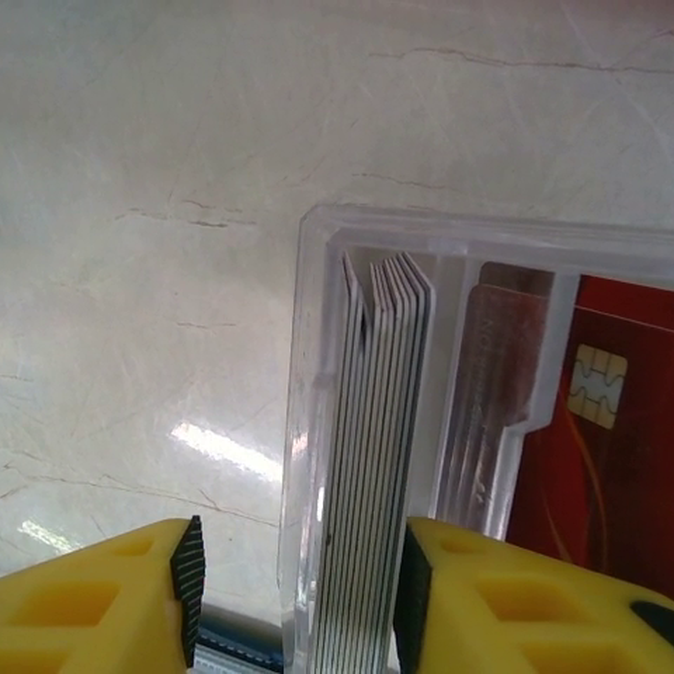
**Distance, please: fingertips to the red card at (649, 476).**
0.054 m

